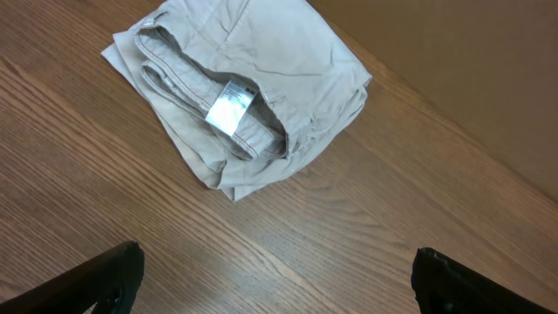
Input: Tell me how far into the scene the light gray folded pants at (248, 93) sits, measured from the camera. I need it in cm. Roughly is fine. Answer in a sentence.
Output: That's 34 cm.
